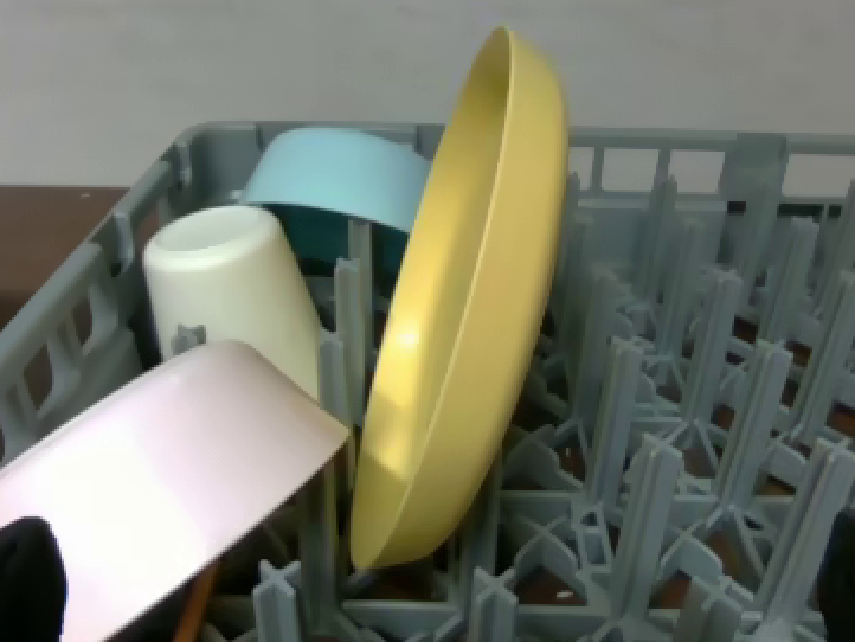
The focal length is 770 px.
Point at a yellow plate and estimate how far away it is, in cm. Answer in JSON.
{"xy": [477, 266], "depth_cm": 18.1}
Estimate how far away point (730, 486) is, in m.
0.31
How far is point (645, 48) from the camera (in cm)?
56.1
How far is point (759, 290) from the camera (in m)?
0.46
